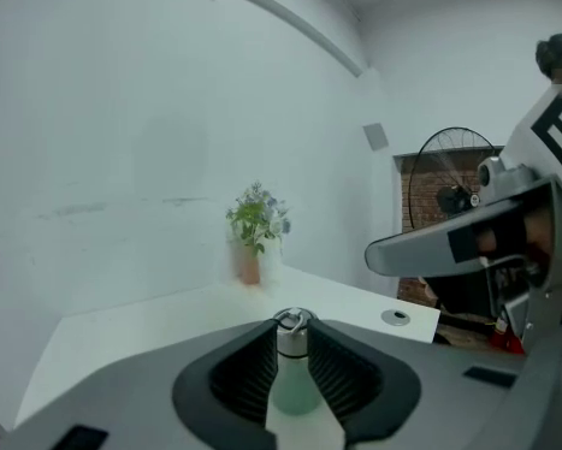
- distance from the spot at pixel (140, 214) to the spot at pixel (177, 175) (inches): 6.1
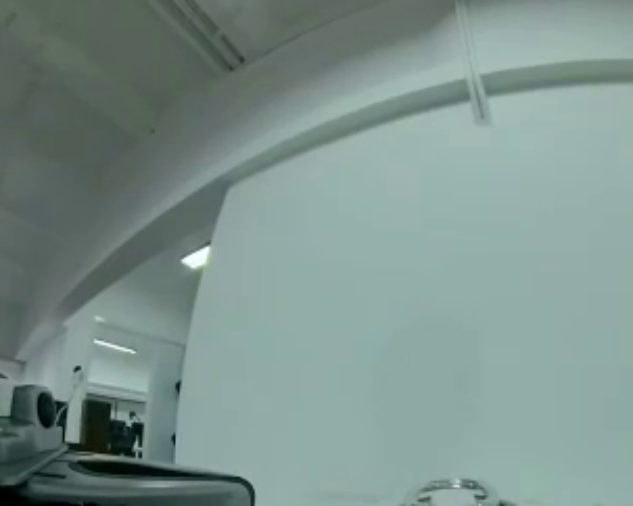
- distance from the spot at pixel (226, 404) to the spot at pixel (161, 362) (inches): 158.9
